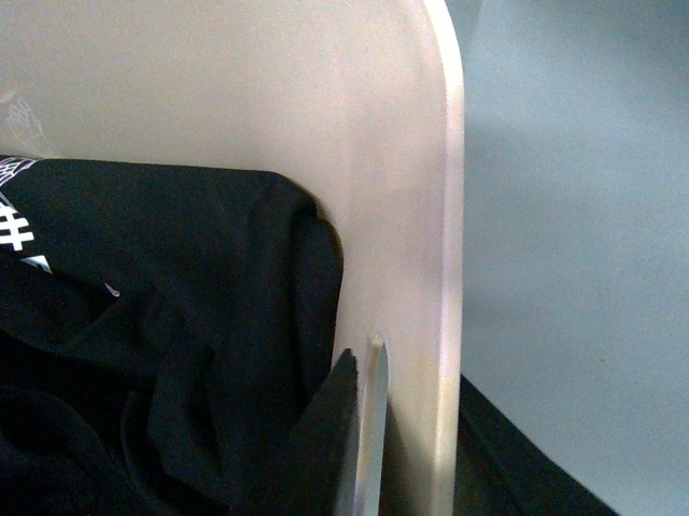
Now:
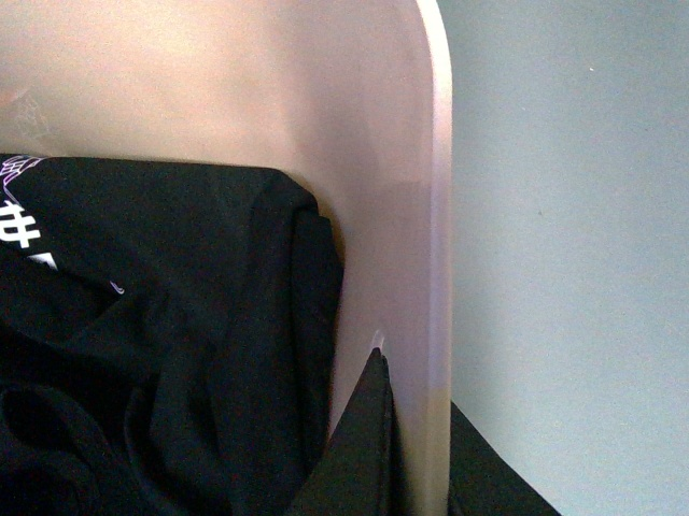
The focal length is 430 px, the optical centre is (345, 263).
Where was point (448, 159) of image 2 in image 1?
moved
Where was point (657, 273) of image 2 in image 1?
out of view
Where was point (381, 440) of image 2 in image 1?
on the gripper
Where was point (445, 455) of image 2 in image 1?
on the gripper
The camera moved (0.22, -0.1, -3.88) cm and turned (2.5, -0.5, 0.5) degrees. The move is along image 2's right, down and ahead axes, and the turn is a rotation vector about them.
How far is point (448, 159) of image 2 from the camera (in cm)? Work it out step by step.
In image 1: it moved, so can't triangulate
Depth by eye ≈ 6.9 cm
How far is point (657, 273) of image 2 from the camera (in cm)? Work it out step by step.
In image 1: out of view, so can't triangulate
Depth by eye ≈ 36.1 cm
